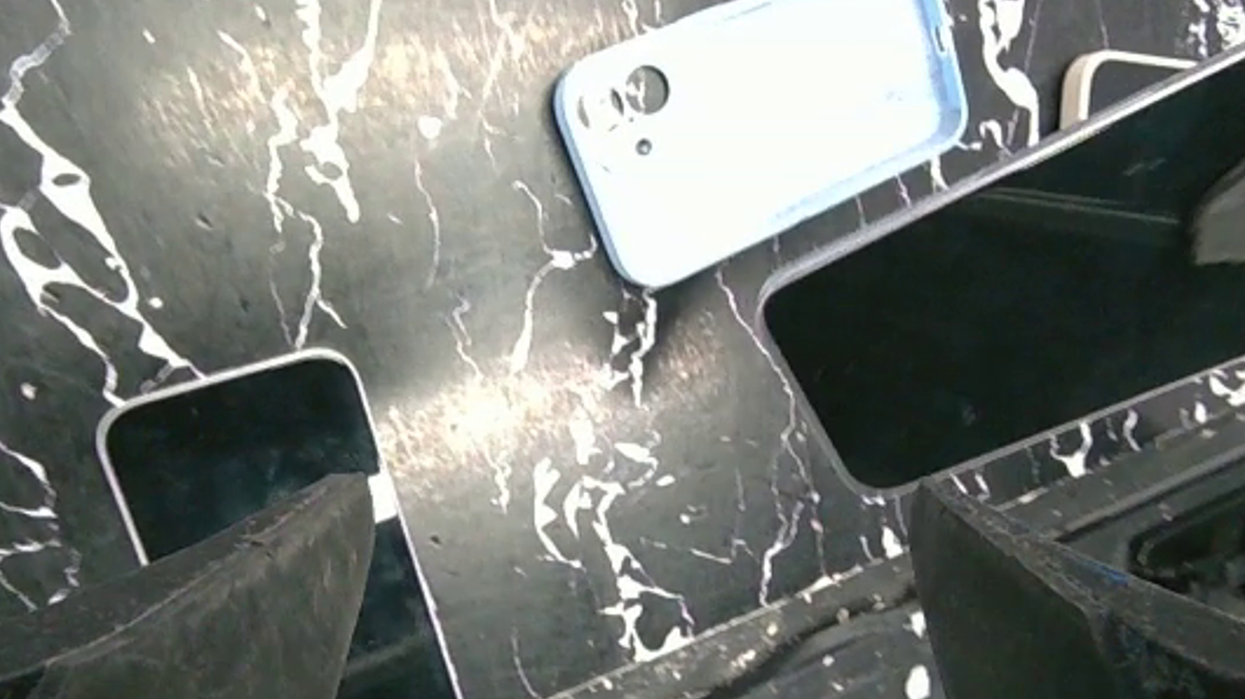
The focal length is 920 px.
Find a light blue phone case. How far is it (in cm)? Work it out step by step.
Pixel: (763, 106)
Opposite edges: (726, 3), (811, 216)
Size in the image = sqrt((811 - 726)^2 + (216 - 3)^2) = 229 px
Actual size: about 7.9 cm
Depth = focal length * actual size / size in the image = 920 * 7.9 / 229 = 31.7 cm
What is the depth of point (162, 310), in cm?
25.4
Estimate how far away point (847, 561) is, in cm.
36.7
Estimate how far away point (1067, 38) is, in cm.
37.4
